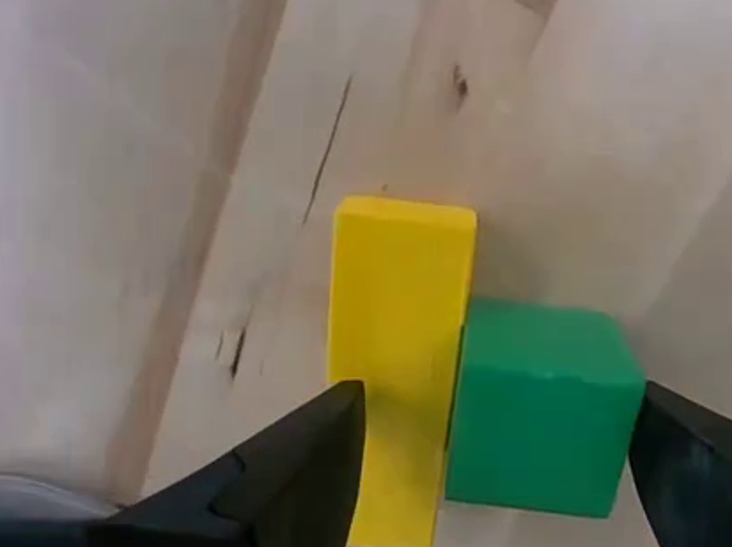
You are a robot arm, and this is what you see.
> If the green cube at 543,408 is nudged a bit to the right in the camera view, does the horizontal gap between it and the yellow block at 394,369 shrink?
no
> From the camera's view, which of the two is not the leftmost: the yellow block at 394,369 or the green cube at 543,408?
the green cube
